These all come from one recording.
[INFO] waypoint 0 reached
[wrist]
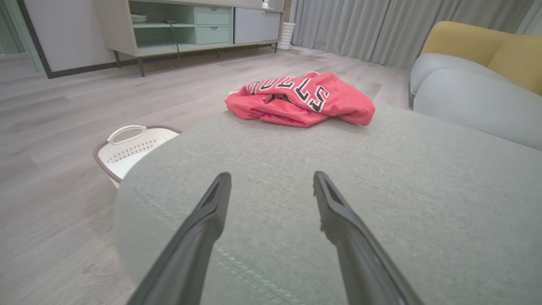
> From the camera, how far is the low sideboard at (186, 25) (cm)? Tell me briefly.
Looks like 164.0 cm.
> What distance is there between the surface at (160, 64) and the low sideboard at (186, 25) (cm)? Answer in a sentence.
My estimate is 42.6 cm.
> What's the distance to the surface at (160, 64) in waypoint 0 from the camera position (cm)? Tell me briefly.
Close to 182.4 cm.
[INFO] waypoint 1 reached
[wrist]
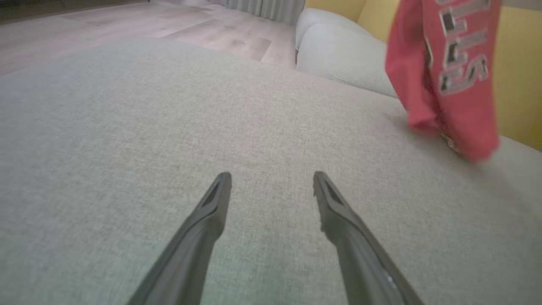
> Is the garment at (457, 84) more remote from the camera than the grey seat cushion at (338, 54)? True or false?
False
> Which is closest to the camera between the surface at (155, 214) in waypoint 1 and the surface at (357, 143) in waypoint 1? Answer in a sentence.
That's the surface at (155, 214) in waypoint 1.
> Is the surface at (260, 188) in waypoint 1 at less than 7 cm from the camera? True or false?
False
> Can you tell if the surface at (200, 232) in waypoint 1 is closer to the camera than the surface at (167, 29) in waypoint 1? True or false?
True
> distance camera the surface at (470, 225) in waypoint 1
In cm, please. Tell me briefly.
Looks like 18.5 cm.
